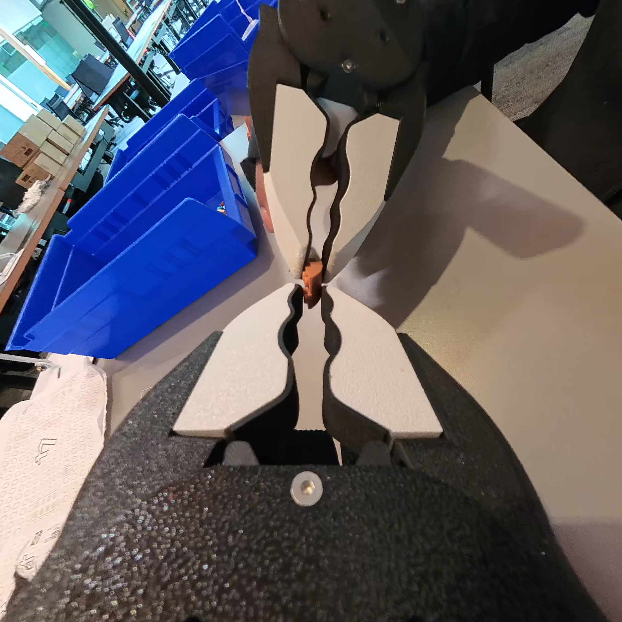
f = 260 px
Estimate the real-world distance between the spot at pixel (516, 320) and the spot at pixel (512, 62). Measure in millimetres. Roughly 1843 millimeters
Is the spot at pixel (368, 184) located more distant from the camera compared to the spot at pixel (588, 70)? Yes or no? No
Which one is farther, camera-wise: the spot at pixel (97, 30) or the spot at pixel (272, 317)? The spot at pixel (97, 30)
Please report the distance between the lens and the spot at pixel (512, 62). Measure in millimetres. Roughly 1263 millimeters
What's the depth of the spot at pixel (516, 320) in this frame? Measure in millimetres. Roughly 164 millimeters
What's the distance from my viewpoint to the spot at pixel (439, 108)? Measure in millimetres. Roughly 268 millimeters
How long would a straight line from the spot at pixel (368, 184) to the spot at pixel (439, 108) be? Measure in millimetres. Roughly 215 millimeters
